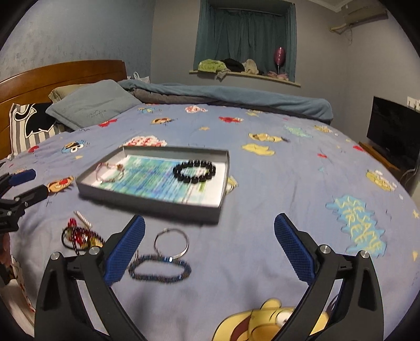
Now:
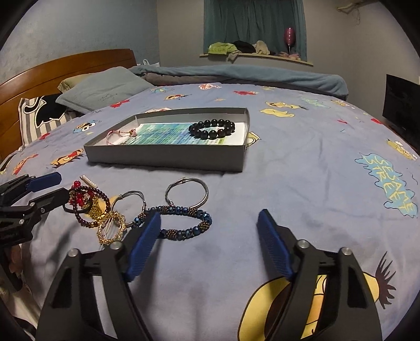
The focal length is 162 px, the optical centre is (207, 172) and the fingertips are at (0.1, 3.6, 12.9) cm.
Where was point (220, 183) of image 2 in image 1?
[199, 235]
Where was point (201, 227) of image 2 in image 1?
[183, 275]
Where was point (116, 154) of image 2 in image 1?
[107, 195]
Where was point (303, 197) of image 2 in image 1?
[267, 251]
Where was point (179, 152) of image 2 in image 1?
[164, 205]
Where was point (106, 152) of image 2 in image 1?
[97, 192]
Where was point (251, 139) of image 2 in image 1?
[229, 186]
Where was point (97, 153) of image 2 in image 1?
[89, 190]
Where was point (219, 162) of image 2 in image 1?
[198, 216]
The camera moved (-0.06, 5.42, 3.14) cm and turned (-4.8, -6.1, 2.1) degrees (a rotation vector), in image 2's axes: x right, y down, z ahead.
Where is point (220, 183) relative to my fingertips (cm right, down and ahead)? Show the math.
Same point in image 1: (199, 235)
Lens distortion: too large to triangulate
Depth by eye ≈ 17.7 cm
Right of the camera = (x - centre x) * depth / focal length = (220 - 207) * 17.7 / 162 = 1.4 cm
Down from the camera = (y - centre y) * depth / focal length = (183 - 172) * 17.7 / 162 = 1.2 cm
From the fingertips = (right, down, depth) - fingertips = (1.4, 1.2, 17.7) - (0.1, 3.6, 12.9) = (1.3, -2.4, 4.8) cm
Between the fingers? no
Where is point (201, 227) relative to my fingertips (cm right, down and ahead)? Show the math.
Same point in image 1: (183, 275)
Lens distortion: too large to triangulate
Depth by eye ≈ 12.6 cm
Right of the camera ≈ -0.6 cm
Down from the camera ≈ 4.5 cm
From the fingertips = (right, down, depth) - fingertips = (-0.6, 4.5, 12.6) - (0.1, 3.6, 12.9) = (-0.7, 0.9, -0.3) cm
Between the fingers? yes
